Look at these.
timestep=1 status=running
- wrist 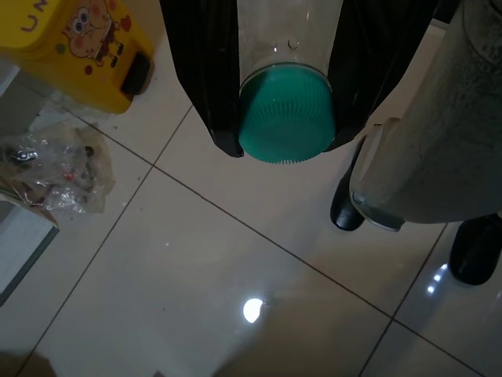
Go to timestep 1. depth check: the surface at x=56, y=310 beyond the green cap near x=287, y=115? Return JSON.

{"result": true}

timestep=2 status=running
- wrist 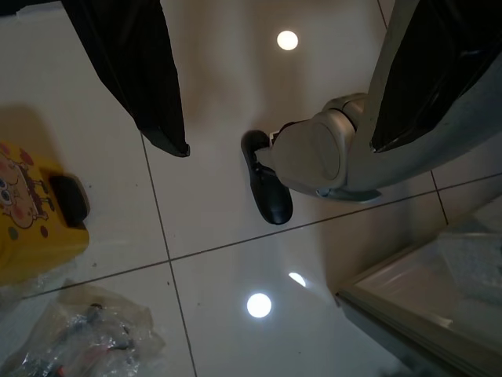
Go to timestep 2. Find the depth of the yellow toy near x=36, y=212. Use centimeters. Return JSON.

{"result_cm": 40.7}

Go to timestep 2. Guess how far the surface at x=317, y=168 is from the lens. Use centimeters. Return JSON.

{"result_cm": 29.2}

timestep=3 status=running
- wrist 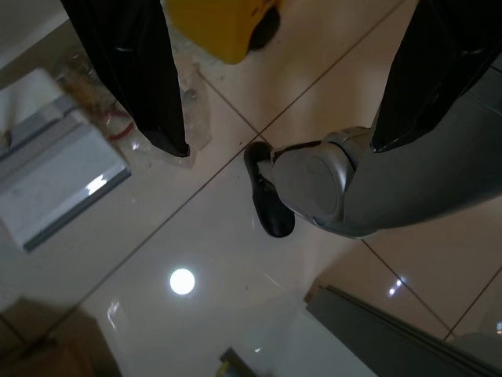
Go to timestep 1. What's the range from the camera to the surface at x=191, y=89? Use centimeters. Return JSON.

{"result_cm": 7.3}

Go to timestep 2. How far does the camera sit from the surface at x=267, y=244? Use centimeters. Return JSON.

{"result_cm": 60.1}

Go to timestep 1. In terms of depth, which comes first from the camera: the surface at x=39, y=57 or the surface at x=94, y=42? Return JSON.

{"result": "surface at x=39, y=57"}

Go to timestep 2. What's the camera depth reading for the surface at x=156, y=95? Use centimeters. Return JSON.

{"result_cm": 8.1}

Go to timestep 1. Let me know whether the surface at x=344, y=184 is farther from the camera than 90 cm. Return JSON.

{"result": false}

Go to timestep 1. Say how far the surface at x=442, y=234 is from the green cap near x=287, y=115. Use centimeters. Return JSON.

{"result_cm": 58.4}

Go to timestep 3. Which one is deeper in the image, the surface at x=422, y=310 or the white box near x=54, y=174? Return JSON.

{"result": "surface at x=422, y=310"}

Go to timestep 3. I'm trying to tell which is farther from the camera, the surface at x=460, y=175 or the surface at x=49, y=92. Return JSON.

{"result": "surface at x=49, y=92"}

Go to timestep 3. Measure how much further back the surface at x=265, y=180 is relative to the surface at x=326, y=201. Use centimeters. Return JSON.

{"result_cm": 29.8}

